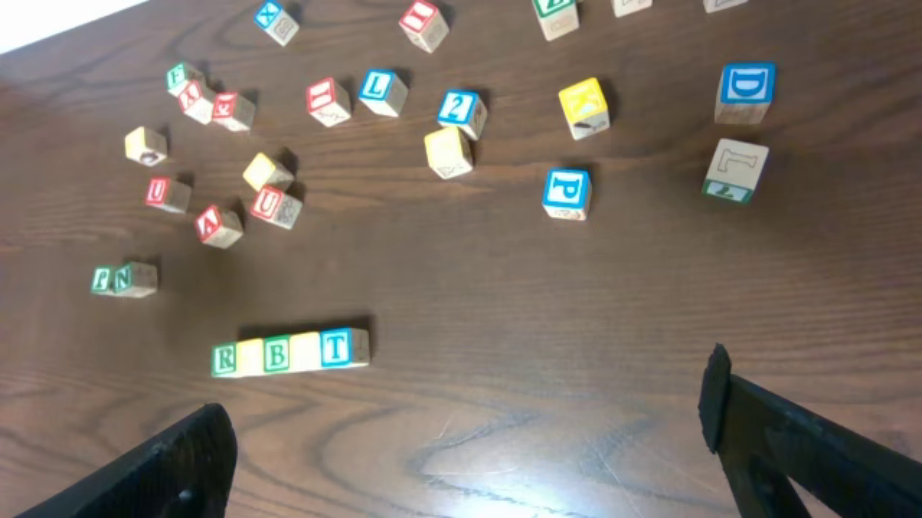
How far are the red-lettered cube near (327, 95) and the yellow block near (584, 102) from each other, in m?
0.241 metres
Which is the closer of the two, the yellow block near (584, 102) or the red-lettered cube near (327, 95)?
The yellow block
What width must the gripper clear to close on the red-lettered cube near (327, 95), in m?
0.042 metres
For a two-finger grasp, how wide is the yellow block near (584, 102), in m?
0.029 metres
